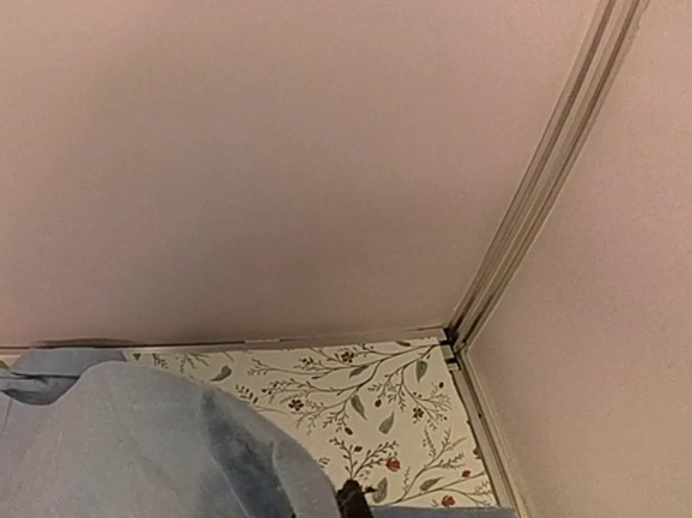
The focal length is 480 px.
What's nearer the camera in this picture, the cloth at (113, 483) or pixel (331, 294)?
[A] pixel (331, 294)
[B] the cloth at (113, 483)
[B]
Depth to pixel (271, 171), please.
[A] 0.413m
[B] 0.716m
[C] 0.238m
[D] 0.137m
[A]
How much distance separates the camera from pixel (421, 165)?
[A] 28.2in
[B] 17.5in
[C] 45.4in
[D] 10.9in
[B]
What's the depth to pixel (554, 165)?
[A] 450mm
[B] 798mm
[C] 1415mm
[A]
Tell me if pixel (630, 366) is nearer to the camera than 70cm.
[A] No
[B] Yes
[B]
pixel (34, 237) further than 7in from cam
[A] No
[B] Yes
[B]
